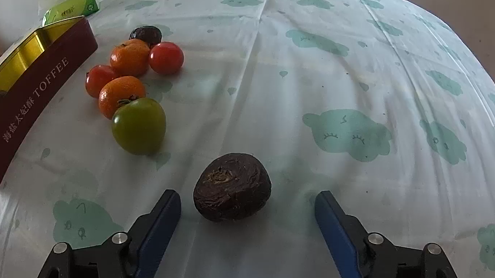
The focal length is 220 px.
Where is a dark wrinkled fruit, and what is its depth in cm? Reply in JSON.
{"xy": [232, 188], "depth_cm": 9.8}
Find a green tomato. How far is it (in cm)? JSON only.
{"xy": [138, 126], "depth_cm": 12.1}
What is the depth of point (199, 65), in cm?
19.7
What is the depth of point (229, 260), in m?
0.103
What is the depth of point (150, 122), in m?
0.125
